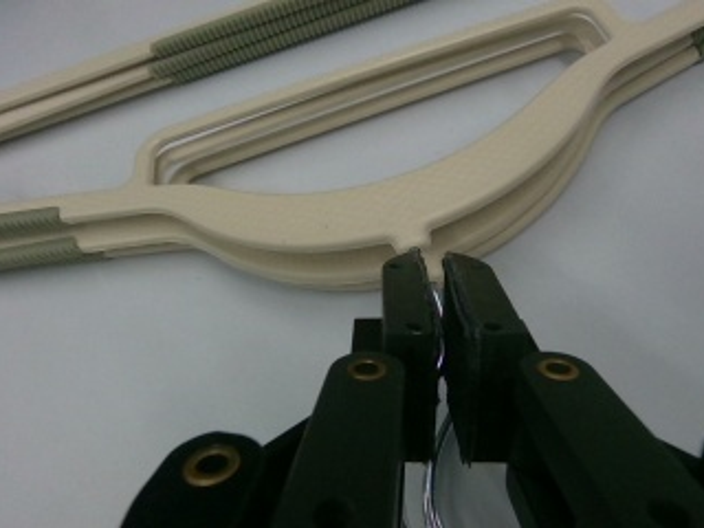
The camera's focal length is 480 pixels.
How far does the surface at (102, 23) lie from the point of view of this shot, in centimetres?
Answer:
23.2
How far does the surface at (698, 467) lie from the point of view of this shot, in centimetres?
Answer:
5.5
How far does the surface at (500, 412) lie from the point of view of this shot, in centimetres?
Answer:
7.5
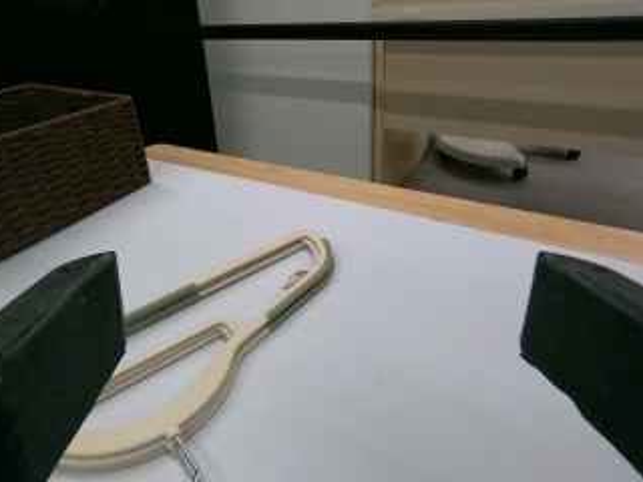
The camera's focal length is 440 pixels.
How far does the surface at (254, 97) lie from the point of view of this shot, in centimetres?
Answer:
166.6
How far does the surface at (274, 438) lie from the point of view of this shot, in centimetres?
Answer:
26.3
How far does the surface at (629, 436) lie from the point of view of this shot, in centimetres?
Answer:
7.7
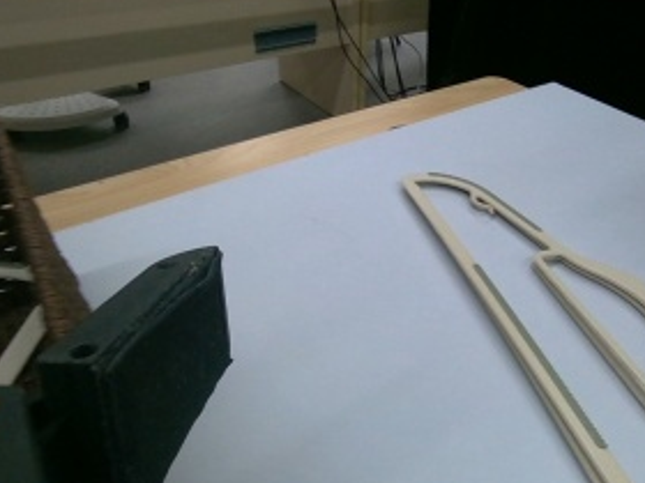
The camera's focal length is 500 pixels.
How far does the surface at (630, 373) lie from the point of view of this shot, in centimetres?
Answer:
27.9
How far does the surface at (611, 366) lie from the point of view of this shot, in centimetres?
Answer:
28.7
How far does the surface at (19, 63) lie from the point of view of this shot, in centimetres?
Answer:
125.3
